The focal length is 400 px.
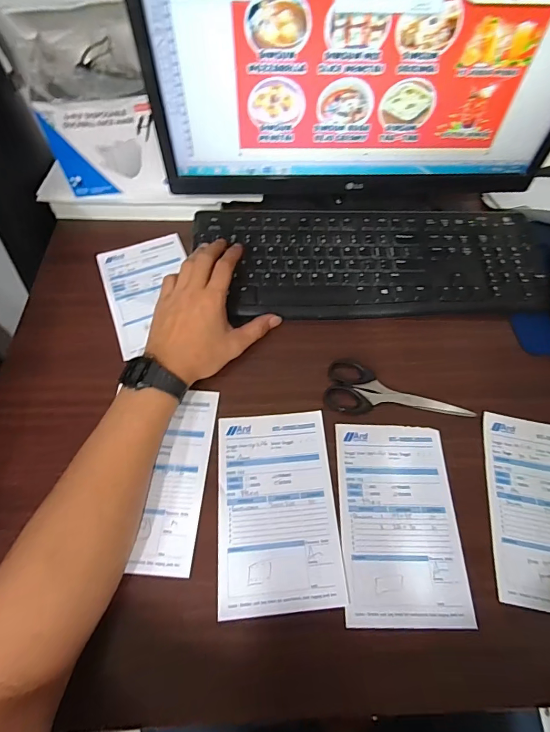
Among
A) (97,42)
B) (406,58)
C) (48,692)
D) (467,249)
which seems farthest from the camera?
(467,249)

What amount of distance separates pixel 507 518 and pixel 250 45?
486mm

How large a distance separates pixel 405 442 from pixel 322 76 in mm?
365

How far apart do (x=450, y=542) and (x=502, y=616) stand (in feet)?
0.361

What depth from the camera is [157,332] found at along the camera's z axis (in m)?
0.410

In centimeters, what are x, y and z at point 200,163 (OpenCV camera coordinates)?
(-8.3, -23.1, 42.0)

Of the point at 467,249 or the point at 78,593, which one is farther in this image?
the point at 467,249

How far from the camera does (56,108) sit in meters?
0.386

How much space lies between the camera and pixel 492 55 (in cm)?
32.8

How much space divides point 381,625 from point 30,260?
59.9 cm

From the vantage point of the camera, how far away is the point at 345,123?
1.251 feet

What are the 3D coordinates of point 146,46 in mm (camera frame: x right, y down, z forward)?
(-113, -283, 317)

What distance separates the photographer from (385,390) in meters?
0.427

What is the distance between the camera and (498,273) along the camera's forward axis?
472 mm

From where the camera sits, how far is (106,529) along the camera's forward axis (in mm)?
316

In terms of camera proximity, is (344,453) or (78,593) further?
(344,453)

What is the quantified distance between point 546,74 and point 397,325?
0.301 metres

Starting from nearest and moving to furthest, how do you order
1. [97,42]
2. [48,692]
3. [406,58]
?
[48,692]
[406,58]
[97,42]

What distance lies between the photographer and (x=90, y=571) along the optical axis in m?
0.303

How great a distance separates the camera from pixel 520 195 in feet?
2.248

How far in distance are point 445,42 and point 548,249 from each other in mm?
294

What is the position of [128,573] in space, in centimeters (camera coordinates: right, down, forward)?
(-12.1, 16.6, 35.3)

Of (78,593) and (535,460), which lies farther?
(535,460)
